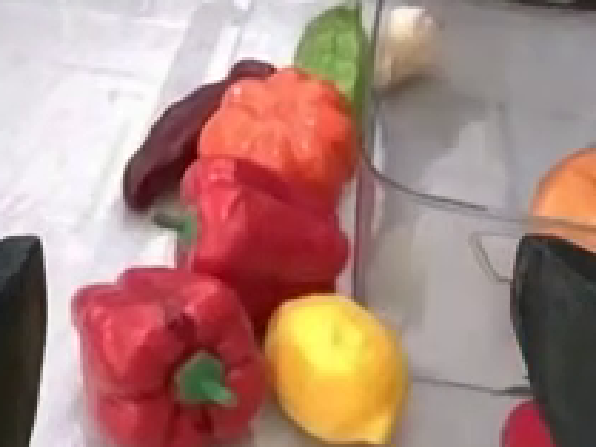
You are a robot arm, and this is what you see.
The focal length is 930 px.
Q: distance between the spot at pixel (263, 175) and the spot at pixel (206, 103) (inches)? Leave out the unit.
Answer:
4.0
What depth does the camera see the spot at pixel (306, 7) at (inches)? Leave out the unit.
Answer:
25.8
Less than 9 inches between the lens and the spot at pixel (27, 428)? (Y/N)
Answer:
Y
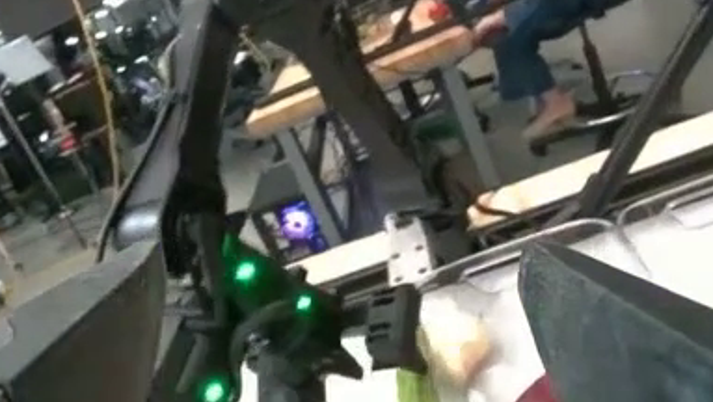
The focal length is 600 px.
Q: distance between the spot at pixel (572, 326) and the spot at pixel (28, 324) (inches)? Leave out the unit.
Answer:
3.0
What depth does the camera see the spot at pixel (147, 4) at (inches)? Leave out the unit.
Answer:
167.7
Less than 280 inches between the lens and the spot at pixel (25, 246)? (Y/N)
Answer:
Y
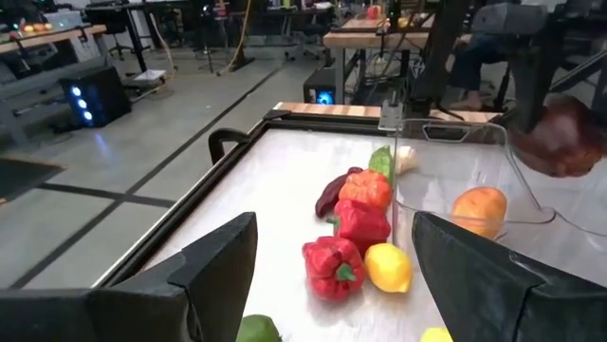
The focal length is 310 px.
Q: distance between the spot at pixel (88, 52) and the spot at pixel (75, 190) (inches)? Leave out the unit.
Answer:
76.6
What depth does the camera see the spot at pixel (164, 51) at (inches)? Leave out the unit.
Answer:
196.1
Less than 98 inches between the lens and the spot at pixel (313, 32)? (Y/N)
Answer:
N
